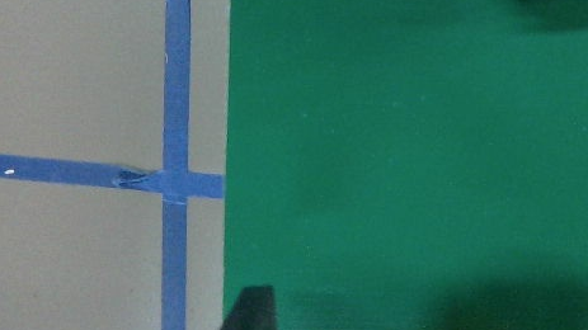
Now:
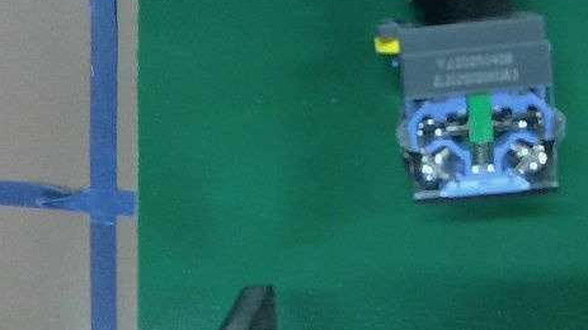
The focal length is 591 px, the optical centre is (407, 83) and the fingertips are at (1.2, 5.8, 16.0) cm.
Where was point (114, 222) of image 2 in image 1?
[185, 202]
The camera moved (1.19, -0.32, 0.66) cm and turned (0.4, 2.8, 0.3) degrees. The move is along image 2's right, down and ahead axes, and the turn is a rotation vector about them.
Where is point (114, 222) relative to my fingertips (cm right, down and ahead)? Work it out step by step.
Match in image 1: (185, 202)
Lens distortion: small
With the camera's turn undone = (185, 202) rotated by (-0.4, -2.8, -0.3) degrees = (152, 210)
Disparity in x = 152 - 114 = 38 px
Pixels from centre = 152 - 407 = -255 px
Depth = (focal length * move right - pixels from centre * move ahead) / disparity = (591 * 1.19 - (-255) * 0.66) / 38 = (703.29 - (-168.3)) / 38 = 871.59 / 38 = 22.9 cm
Right of the camera = (x - centre x) * depth / focal length = (114 - 407) * 22.9 / 591 = -11.4 cm
Down from the camera = (y - centre y) * depth / focal length = (222 - 83) * 22.9 / 591 = 5.4 cm
From the fingertips = (right, down, depth) - fingertips = (-11.4, 5.4, 22.9) - (1.2, 5.8, 16.0) = (-12.6, -0.4, 6.9) cm
Between the fingers? no
